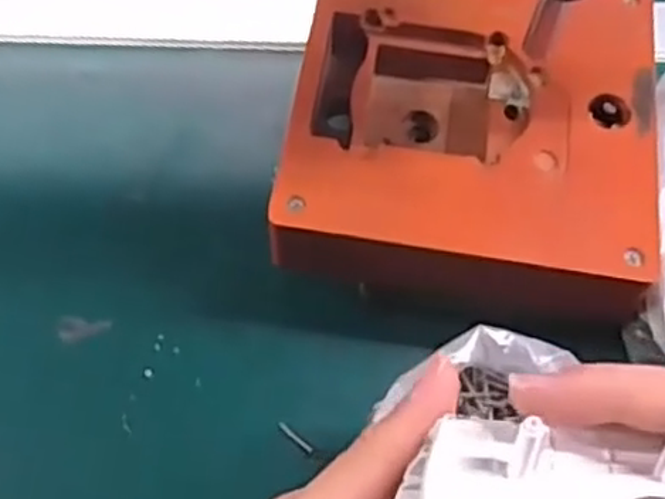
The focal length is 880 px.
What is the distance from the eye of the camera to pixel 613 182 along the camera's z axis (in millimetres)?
353

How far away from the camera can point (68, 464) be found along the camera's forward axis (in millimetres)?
371

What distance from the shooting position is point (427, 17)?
388 millimetres

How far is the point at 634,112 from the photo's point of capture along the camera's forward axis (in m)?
0.365

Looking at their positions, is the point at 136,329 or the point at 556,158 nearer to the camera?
the point at 556,158

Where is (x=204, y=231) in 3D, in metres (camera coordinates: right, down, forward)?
(-0.060, -0.009, 0.415)

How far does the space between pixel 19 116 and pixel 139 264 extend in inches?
4.61

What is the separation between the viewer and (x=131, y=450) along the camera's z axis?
37.5 cm

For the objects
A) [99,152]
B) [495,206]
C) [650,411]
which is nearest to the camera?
[650,411]

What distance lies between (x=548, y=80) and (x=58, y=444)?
25.8 cm

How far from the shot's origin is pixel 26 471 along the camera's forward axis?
0.370 m

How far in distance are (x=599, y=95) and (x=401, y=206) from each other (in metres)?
0.100

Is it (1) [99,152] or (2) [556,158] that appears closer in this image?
(2) [556,158]

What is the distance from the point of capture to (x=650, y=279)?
0.334 meters

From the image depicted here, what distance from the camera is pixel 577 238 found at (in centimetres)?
34.5

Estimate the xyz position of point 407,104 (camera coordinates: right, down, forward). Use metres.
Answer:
(0.035, -0.068, 0.405)

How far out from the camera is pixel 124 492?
14.44 inches

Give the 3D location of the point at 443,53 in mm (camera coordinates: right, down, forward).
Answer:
(49, -88, 390)

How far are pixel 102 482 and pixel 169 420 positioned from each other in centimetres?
3.6

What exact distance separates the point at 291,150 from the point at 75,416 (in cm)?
14.6

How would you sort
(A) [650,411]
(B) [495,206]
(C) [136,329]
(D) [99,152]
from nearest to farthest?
(A) [650,411] → (B) [495,206] → (C) [136,329] → (D) [99,152]

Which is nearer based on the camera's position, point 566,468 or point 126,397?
point 566,468
